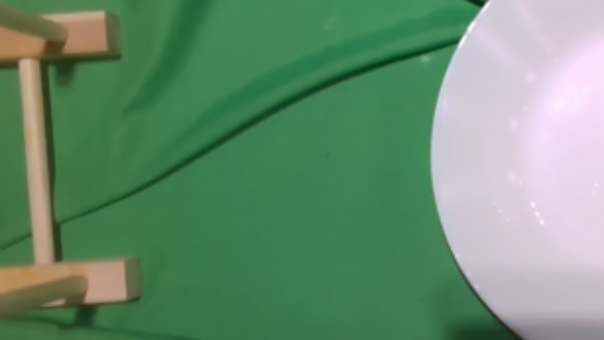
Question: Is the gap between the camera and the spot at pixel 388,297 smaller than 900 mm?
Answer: yes

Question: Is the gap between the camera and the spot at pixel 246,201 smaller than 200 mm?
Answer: no

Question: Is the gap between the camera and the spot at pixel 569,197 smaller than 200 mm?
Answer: no

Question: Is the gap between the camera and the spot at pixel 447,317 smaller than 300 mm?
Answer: no

